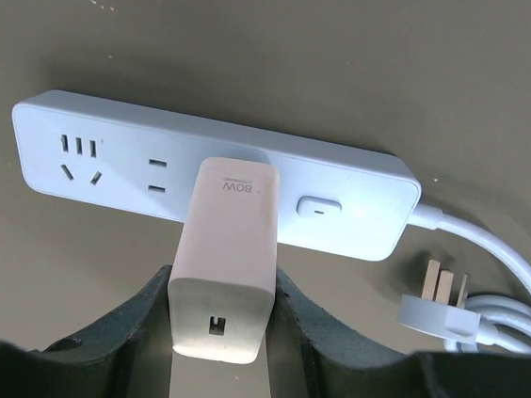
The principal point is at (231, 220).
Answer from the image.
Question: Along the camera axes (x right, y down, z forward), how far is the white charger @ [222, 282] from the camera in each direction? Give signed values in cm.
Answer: -0.3, 1.8, 10.7

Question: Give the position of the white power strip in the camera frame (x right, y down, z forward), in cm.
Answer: -4.3, -2.6, 15.1

